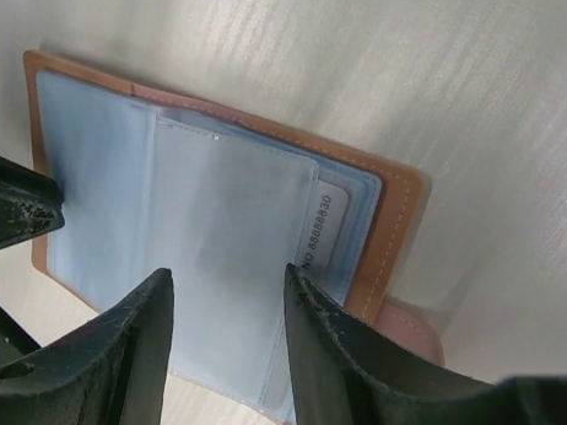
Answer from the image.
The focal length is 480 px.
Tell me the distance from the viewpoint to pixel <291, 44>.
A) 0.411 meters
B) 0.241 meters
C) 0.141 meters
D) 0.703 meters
C
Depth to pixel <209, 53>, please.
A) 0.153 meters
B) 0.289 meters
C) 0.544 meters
A
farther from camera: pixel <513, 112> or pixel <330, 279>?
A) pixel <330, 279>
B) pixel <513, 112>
A
